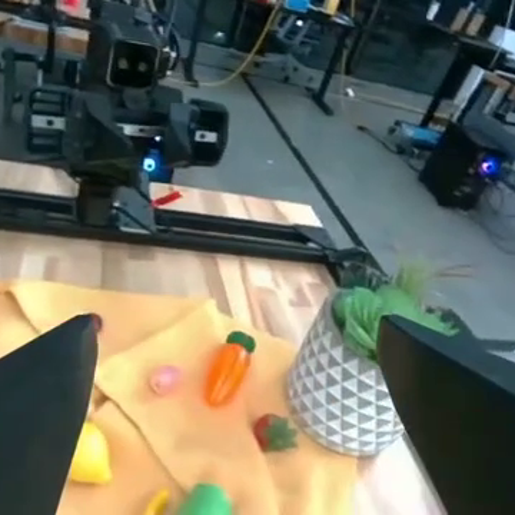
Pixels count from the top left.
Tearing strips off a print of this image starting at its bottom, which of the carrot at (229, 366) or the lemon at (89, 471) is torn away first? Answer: the lemon
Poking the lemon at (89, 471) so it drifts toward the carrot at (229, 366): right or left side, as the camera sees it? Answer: left
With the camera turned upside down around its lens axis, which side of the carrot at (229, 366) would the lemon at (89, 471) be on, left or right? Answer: right
